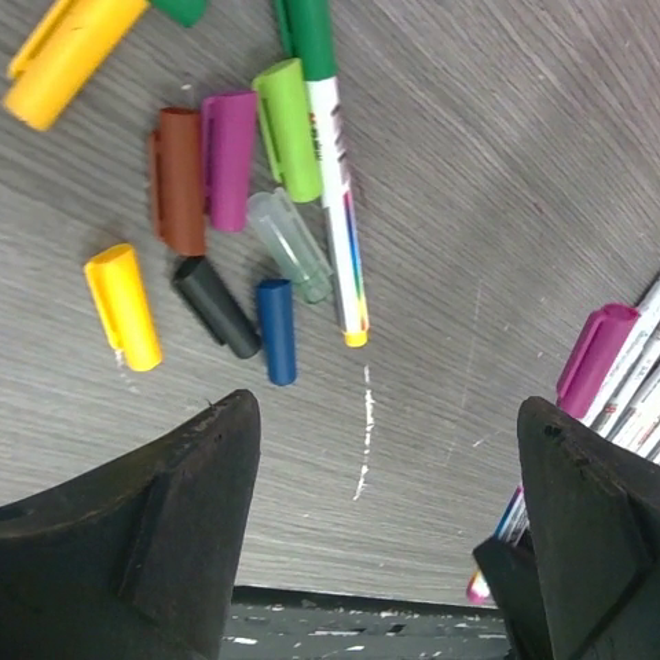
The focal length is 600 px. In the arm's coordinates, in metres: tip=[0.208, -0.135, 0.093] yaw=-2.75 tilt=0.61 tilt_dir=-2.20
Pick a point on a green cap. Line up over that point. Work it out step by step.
Green cap: at (304, 41)
Spot straight below the gripper: (282, 290)
Error right in the image ≈ 0.015 m
Error up in the image ≈ 0.075 m
Image right, in the arm's axes = (cos(yaw), sin(yaw)) = (cos(-2.75), sin(-2.75)) = (-0.924, -0.382)
Image up, in the arm's axes = (-sin(yaw), cos(yaw)) = (0.382, -0.924)
Move = error right · image right + error up · image up = 0.015 · (-0.924, -0.382) + 0.075 · (0.382, -0.924) = (0.015, -0.075) m
New position = tip + move = (0.208, -0.135) + (0.015, -0.075) = (0.223, -0.210) m
Distance to move = √(0.015² + (-0.075)²) = 0.076 m
Lined up already (within 0.02 m)? 0.076 ≥ 0.02, so no
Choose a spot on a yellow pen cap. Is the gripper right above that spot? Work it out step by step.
Yellow pen cap: at (110, 268)
Spot straight below the gripper: (282, 290)
Error right in the image ≈ -0.049 m
Error up in the image ≈ 0.019 m
Image right, in the arm's axes = (cos(yaw), sin(yaw)) = (cos(-2.75), sin(-2.75)) = (-0.924, -0.382)
Image up, in the arm's axes = (-sin(yaw), cos(yaw)) = (0.382, -0.924)
Move = error right · image right + error up · image up = -0.049 · (-0.924, -0.382) + 0.019 · (0.382, -0.924) = (0.053, 0.001) m
New position = tip + move = (0.208, -0.135) + (0.053, 0.001) = (0.261, -0.134) m
Distance to move = √(0.053² + 0.001²) = 0.053 m
Lined up (within 0.02 m)? 0.053 ≥ 0.02, so no
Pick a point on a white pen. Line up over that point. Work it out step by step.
White pen: at (649, 356)
Spot straight below the gripper: (282, 290)
Error right in the image ≈ 0.214 m
Error up in the image ≈ -0.102 m
Image right, in the arm's axes = (cos(yaw), sin(yaw)) = (cos(-2.75), sin(-2.75)) = (-0.924, -0.382)
Image up, in the arm's axes = (-sin(yaw), cos(yaw)) = (0.382, -0.924)
Move = error right · image right + error up · image up = 0.214 · (-0.924, -0.382) + (-0.102) · (0.382, -0.924) = (-0.237, 0.012) m
New position = tip + move = (0.208, -0.135) + (-0.237, 0.012) = (-0.029, -0.123) m
Distance to move = √((-0.237)² + 0.012²) = 0.237 m
Lined up already (within 0.02 m)? 0.237 ≥ 0.02, so no
